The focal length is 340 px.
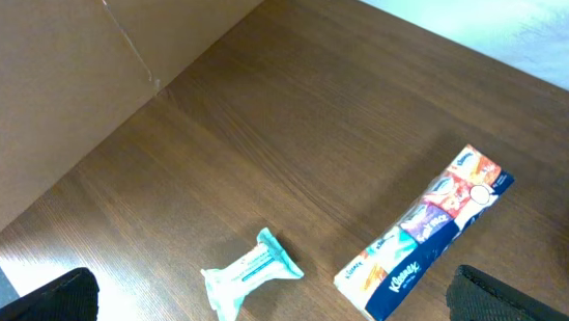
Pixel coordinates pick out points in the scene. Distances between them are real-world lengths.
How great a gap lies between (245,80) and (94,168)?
1.030ft

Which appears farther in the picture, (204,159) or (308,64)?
(308,64)

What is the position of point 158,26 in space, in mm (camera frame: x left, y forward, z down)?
(218, 584, -231)

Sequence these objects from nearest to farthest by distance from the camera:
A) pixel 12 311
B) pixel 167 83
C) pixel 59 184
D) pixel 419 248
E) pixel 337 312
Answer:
pixel 12 311 < pixel 419 248 < pixel 337 312 < pixel 59 184 < pixel 167 83

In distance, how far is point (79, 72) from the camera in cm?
52.0

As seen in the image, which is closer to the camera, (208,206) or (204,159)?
(208,206)

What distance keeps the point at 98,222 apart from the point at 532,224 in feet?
2.141

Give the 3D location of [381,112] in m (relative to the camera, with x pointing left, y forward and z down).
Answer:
(-0.167, 0.577, -0.081)

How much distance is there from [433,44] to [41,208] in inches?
29.93

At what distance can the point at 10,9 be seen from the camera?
1.359 feet

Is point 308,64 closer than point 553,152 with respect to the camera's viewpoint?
No

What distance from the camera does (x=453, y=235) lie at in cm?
41.8

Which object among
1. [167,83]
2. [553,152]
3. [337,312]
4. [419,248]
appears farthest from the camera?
[167,83]

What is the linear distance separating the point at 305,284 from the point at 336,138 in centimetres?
23.8

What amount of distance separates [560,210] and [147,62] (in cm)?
69.4

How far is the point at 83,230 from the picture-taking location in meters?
0.541

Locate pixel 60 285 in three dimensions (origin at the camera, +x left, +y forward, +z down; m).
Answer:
(0.052, 0.076, 0.029)

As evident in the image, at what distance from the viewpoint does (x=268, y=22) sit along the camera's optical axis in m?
0.715

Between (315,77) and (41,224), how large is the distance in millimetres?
536

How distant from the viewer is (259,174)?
0.550 metres

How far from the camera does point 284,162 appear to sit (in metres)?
0.554

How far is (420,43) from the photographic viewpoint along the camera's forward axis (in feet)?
2.094

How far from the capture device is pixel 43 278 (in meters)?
0.512
